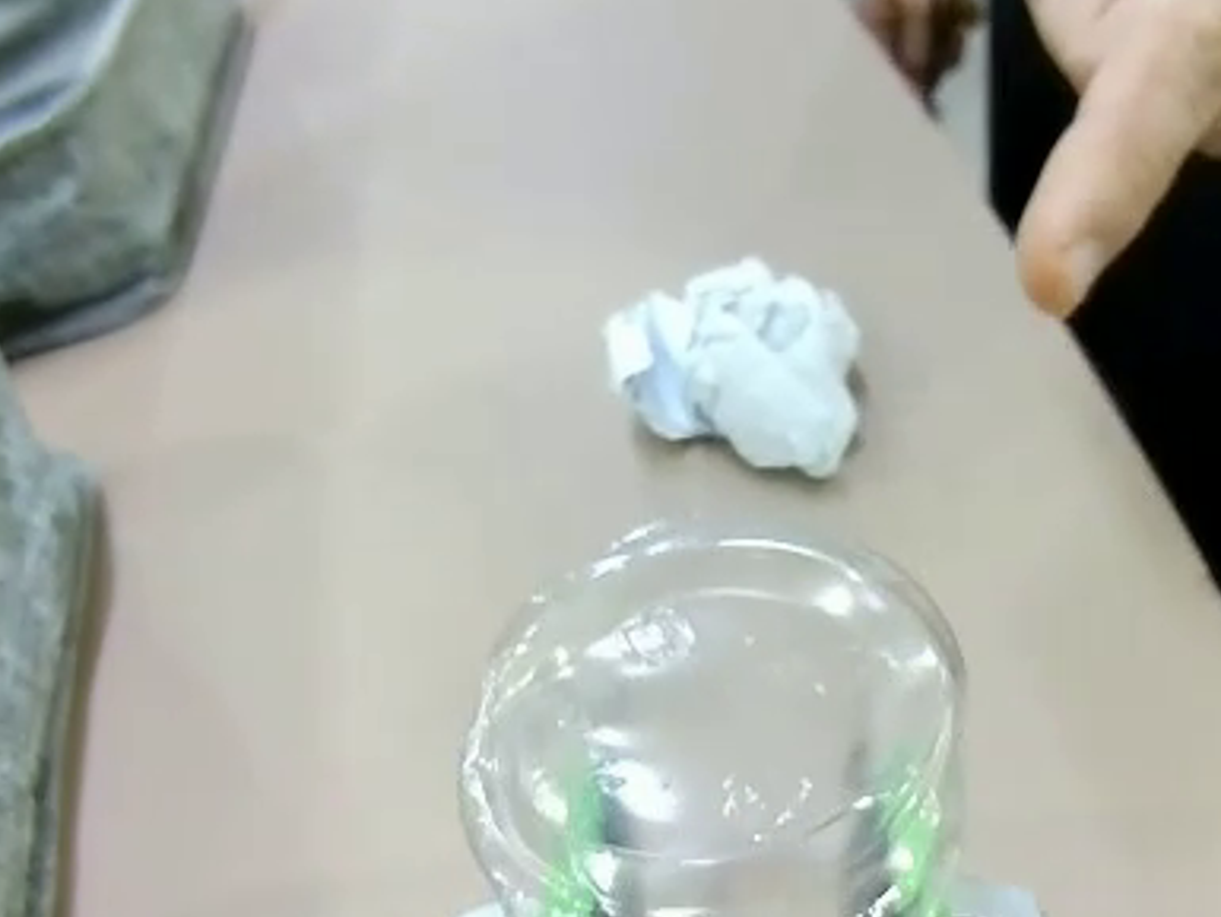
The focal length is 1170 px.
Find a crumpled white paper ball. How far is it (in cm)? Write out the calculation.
Location: (743, 363)
Endpoints: (610, 318), (856, 394)
Apparent size = √((856 - 610)² + (394 - 318)²) = 257 px
Physical size ≈ 6.4 cm
Depth = focal length · physical size / apparent size = 1170 · 6.4 / 257 = 29.1 cm
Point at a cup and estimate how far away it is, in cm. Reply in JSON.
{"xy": [711, 759], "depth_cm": 10.5}
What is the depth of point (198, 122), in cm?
43.8
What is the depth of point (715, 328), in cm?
27.1
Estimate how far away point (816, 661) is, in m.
0.110
